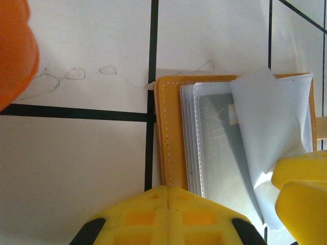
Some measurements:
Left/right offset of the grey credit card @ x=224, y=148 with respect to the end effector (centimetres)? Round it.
right 3
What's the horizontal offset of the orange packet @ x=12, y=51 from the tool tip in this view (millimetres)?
left 51
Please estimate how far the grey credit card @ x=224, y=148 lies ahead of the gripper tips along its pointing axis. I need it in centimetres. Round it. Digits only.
2
